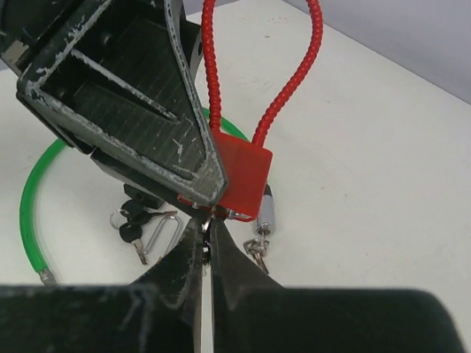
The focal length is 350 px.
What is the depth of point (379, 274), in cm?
33.7
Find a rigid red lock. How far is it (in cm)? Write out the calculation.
Position in the image: (246, 161)
Opposite edges: (226, 207), (244, 141)
Size in the image = √((244 − 226)² + (207 − 141)²) = 68 px
Real size ≈ 2.8 cm
Distance from the camera = focal length × real size ÷ size in the image = 350 × 2.8 ÷ 68 = 14.4 cm
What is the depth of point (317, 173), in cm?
41.9
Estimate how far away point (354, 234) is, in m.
0.37
